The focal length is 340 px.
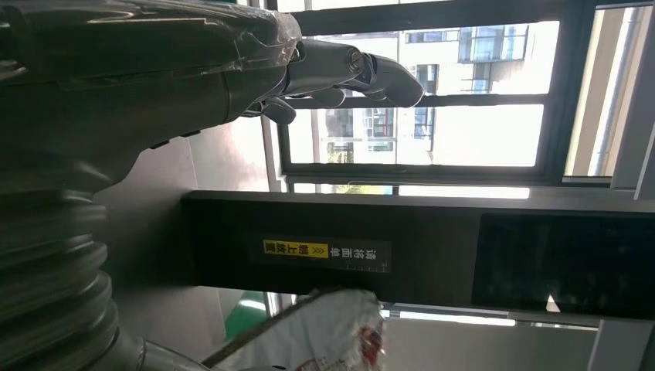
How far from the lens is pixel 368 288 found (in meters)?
0.389
